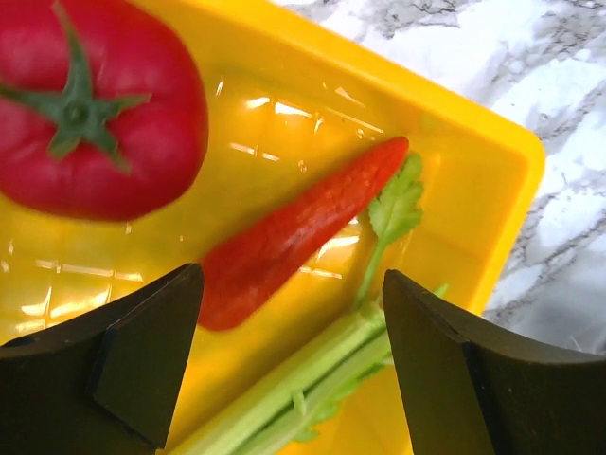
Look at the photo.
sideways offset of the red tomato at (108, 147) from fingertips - left by 5 cm
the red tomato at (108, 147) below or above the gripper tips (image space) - above
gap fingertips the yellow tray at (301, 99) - 10 cm
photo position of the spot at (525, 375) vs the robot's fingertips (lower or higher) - lower
